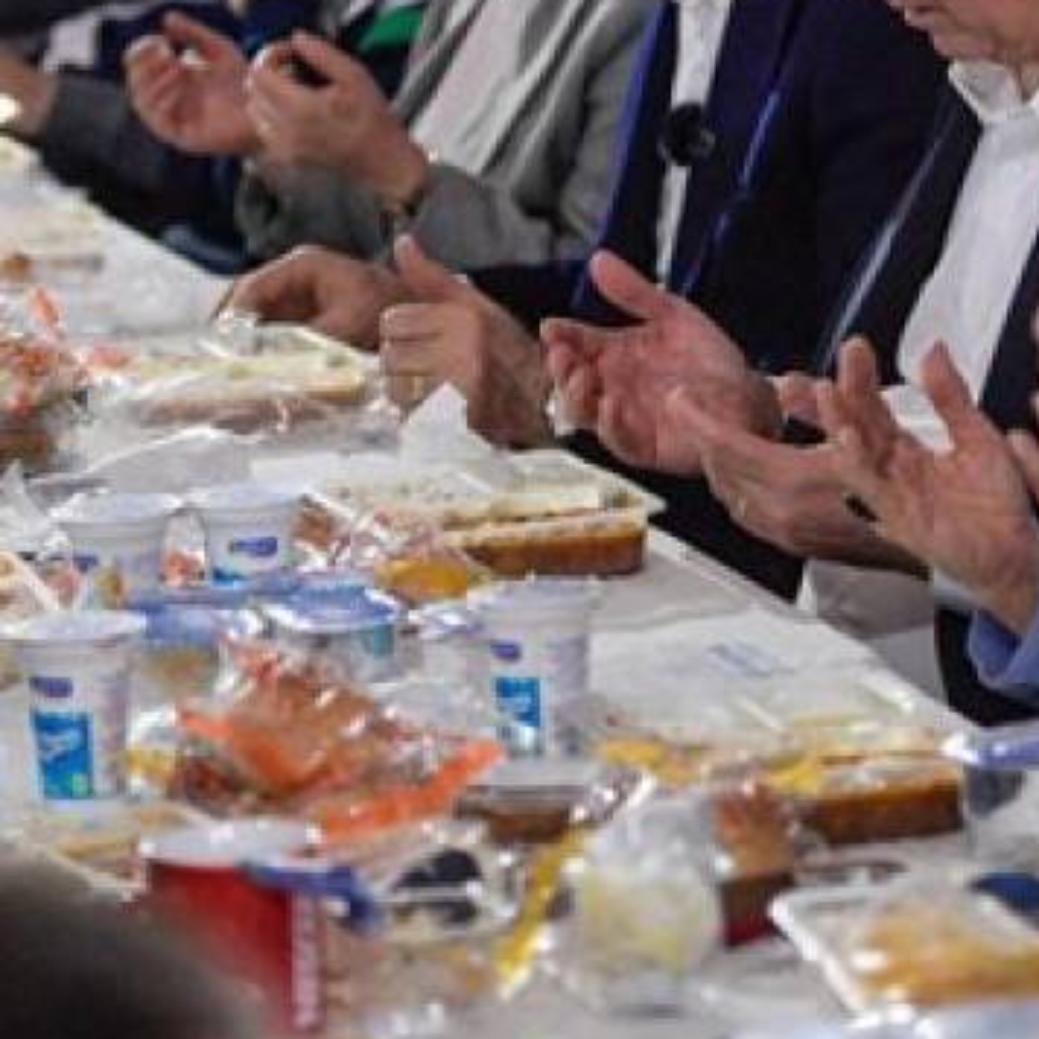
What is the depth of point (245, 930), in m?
2.164
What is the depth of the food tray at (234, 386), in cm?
369.9
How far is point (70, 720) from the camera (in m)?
2.559
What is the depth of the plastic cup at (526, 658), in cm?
262.1
